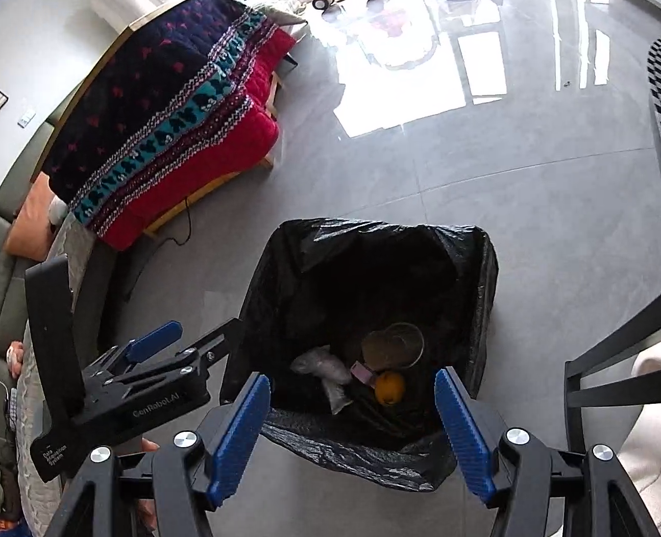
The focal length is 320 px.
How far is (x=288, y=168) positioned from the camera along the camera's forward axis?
3.165 feet

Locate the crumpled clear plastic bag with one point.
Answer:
(324,369)

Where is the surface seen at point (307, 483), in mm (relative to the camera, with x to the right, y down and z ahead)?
(-55, 429, 523)

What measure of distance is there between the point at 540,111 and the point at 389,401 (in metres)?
0.82

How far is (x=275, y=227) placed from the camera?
0.86 m

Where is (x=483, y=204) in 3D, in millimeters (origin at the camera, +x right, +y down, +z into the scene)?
(319, -141, 600)

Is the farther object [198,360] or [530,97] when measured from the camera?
[530,97]

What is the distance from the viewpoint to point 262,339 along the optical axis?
1.606 ft

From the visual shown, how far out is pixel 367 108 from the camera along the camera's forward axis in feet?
3.07

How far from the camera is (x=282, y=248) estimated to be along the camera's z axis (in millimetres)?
514

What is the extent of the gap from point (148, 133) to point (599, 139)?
48.61 inches

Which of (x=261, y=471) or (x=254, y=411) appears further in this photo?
(x=261, y=471)

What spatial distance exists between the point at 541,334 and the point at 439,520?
37.5 cm

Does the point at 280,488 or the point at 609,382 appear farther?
the point at 280,488

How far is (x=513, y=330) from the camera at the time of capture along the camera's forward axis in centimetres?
47.2

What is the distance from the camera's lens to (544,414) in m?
0.39

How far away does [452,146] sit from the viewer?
2.316 ft

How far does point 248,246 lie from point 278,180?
0.24 metres
